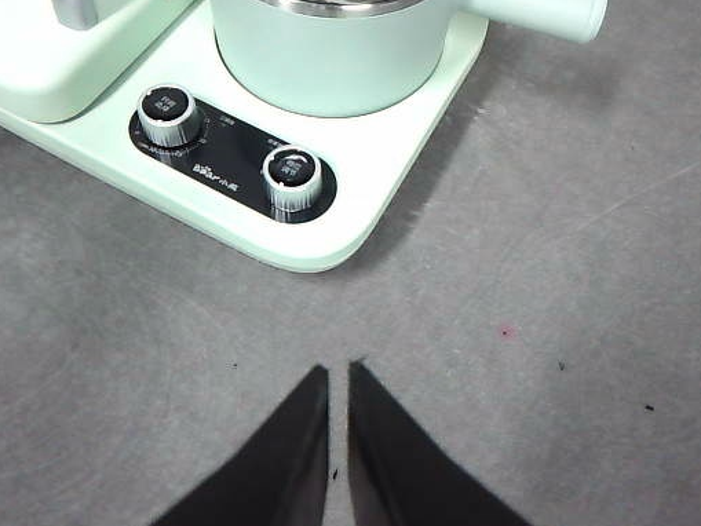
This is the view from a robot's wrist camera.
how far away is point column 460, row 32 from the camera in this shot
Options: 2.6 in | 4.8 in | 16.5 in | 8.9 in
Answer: 16.5 in
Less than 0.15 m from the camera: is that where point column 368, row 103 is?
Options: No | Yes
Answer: No
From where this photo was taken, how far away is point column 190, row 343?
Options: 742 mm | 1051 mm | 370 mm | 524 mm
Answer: 370 mm
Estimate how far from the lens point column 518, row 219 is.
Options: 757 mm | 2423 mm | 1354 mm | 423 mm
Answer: 423 mm
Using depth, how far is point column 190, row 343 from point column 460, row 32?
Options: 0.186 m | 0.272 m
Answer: 0.272 m
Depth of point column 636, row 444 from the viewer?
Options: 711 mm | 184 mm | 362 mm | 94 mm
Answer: 362 mm
